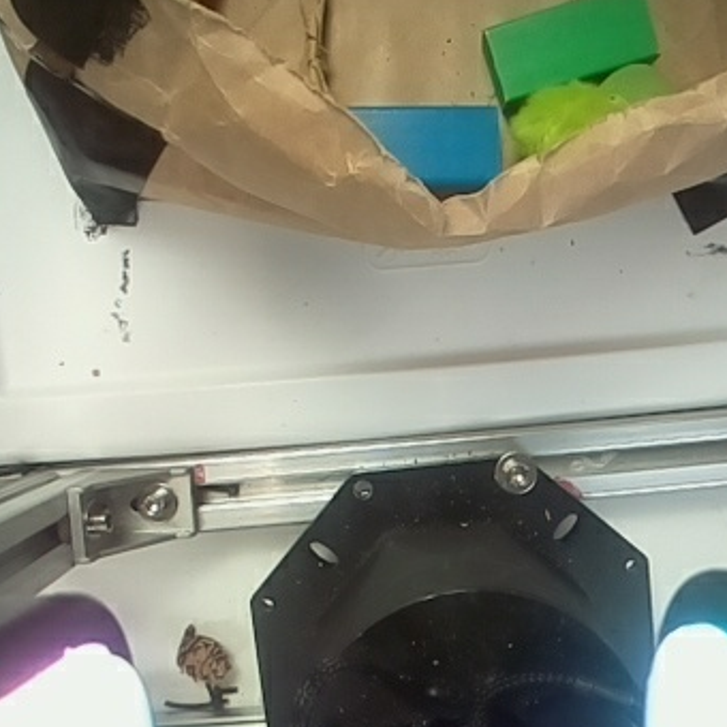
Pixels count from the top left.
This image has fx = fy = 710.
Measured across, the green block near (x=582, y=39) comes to 3 cm.
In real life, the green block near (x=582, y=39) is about 6 cm long.
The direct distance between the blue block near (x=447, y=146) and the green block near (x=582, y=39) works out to 7 cm.
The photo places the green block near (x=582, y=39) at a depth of 26 cm.
